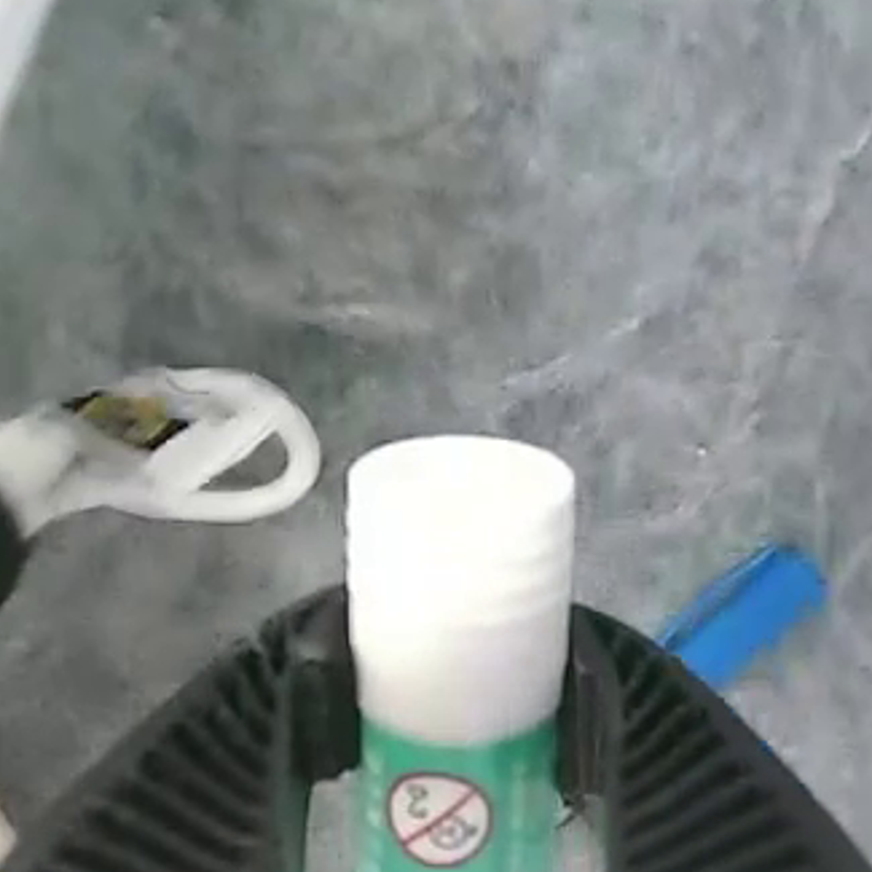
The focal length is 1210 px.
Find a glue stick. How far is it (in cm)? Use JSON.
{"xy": [460, 562], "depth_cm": 11.3}
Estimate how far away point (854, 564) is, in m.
0.238
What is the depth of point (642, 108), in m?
0.224
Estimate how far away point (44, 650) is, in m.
0.240
